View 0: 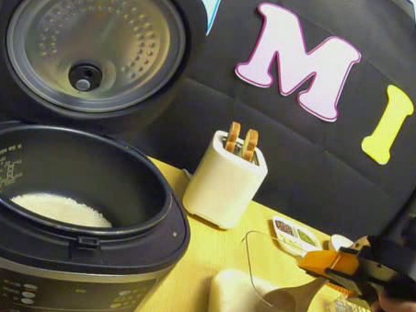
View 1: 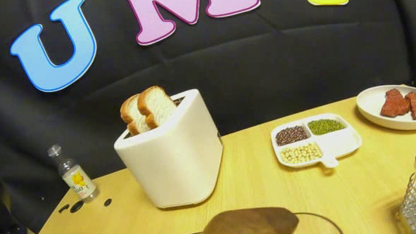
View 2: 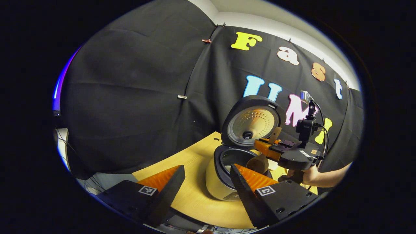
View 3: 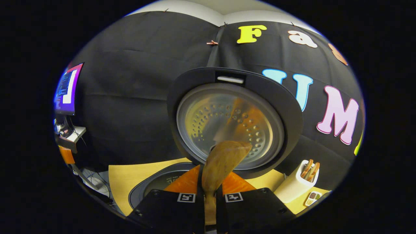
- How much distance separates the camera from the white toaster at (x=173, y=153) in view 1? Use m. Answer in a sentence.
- I'd say 0.323 m.
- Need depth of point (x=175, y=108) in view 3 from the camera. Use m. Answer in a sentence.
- Its depth is about 0.203 m.
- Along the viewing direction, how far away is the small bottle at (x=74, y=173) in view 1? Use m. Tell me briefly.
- Estimated at 0.506 m.
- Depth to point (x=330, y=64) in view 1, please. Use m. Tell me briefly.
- 0.607 m, roughly.
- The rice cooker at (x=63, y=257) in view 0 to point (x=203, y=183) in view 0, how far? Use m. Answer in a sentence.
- It's about 0.431 m.
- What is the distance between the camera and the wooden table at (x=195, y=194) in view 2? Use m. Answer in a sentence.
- I'd estimate 0.285 m.
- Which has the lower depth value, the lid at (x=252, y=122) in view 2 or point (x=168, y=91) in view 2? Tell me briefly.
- The lid at (x=252, y=122) in view 2.
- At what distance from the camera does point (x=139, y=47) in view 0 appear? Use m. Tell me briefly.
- Maybe 0.327 m.
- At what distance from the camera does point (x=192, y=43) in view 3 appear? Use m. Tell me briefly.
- Looks like 0.749 m.
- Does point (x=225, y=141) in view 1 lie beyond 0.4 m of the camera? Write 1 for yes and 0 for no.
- 1
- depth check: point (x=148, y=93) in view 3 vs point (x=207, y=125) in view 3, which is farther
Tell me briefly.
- Probably point (x=148, y=93) in view 3.
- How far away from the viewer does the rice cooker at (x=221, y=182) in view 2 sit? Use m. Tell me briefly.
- Around 0.237 m.
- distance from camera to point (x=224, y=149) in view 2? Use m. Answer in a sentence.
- It's roughly 0.390 m from the lens.
